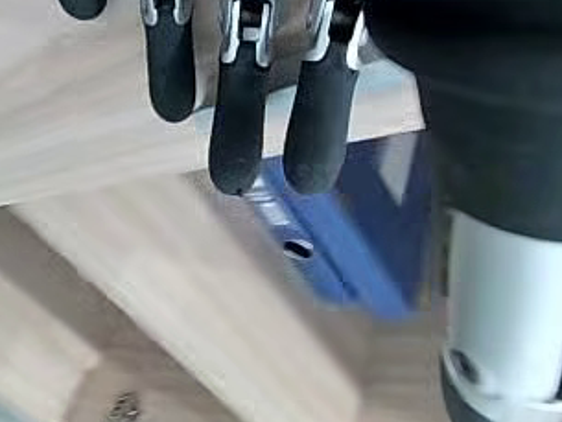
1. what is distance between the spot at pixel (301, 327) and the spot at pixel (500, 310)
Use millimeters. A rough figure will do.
429 mm.
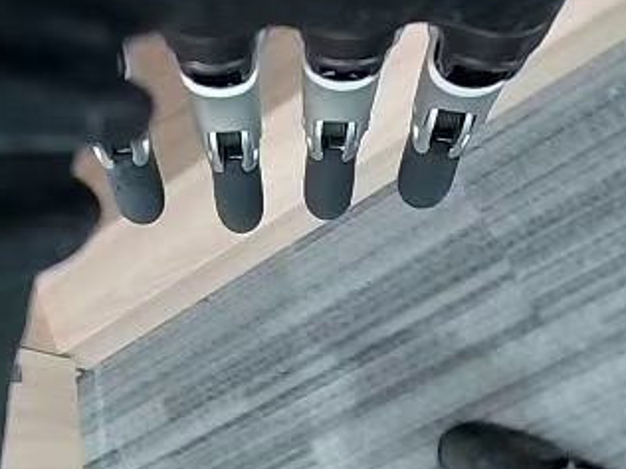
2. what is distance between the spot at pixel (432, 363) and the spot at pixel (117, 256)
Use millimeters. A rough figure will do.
362 mm.
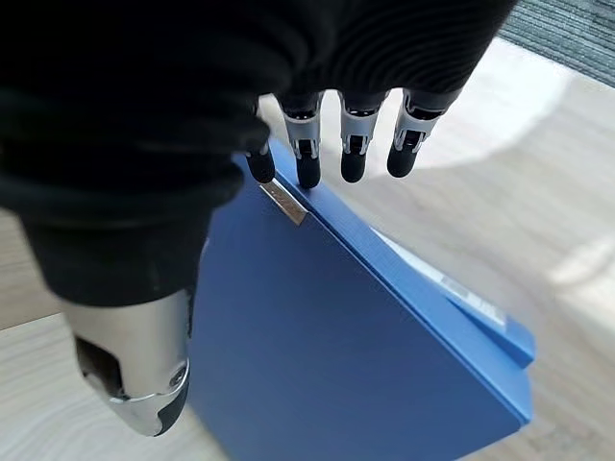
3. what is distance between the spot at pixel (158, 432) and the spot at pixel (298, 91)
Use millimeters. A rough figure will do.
109 mm.
